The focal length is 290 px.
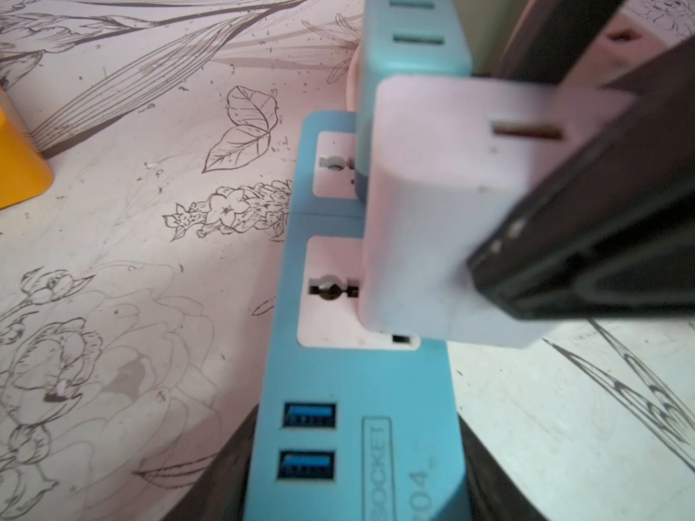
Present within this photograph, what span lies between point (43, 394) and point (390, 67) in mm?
139

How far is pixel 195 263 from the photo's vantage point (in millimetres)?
123

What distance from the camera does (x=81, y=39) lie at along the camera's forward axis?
0.181m

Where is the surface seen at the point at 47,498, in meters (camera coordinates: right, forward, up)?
(-0.085, 0.088, -0.064)

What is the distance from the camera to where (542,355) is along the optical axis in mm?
115

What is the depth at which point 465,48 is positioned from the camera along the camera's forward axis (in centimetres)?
6.3

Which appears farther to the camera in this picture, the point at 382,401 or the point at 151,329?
the point at 151,329

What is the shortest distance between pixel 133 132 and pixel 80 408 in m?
0.121

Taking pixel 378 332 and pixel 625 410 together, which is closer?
pixel 378 332

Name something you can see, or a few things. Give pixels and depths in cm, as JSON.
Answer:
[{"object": "blue power strip", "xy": [358, 384], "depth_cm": 7.0}, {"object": "white charger block", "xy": [427, 202], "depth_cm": 4.7}]

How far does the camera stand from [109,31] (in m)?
0.187

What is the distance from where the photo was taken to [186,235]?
0.128 metres

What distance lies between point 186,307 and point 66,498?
58 millimetres

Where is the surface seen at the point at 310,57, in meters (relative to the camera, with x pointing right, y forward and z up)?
(-0.024, 0.192, 0.125)

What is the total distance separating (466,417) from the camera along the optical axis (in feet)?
0.340

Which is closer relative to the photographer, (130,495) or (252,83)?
(130,495)

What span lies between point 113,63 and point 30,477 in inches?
7.58

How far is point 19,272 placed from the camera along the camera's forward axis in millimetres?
116
